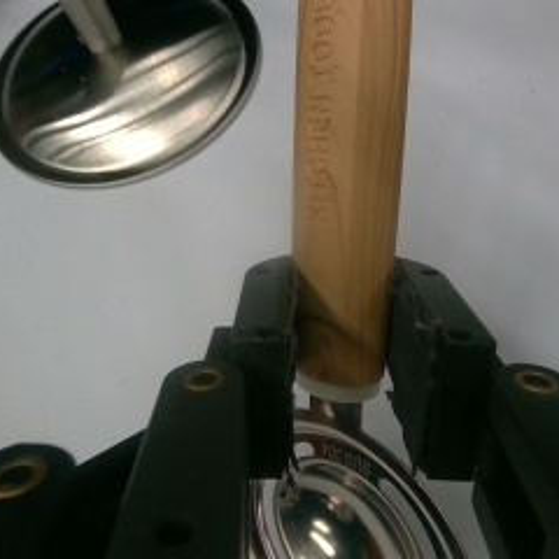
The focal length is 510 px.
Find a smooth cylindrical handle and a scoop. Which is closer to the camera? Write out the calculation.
Smooth cylindrical handle: pixel (355, 31), depth ≈ 8.5 cm
Scoop: pixel (122, 85), depth ≈ 25.3 cm
Comparison: 8.5 < 25.3
Closer: smooth cylindrical handle
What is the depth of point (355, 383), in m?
0.097
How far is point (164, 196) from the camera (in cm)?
23.0
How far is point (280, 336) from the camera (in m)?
0.076
